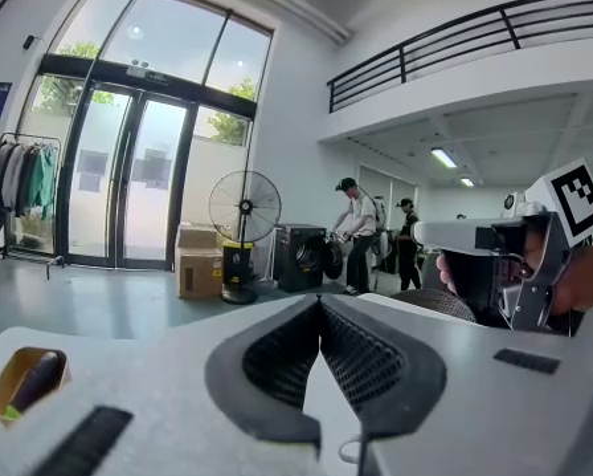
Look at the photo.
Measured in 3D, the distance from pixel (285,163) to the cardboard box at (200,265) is 2.1 m.
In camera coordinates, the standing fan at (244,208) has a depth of 2.2 m.
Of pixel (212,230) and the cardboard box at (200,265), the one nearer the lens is the cardboard box at (200,265).
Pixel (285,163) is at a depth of 3.2 m.
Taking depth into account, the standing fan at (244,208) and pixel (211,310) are 1.1 m apart.
